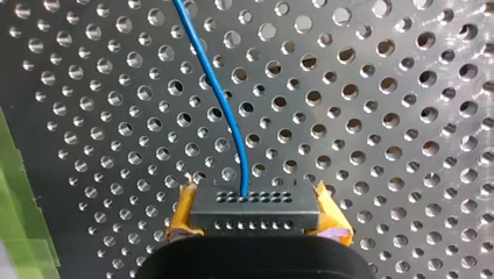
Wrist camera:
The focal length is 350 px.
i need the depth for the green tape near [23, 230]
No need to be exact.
About 267 mm

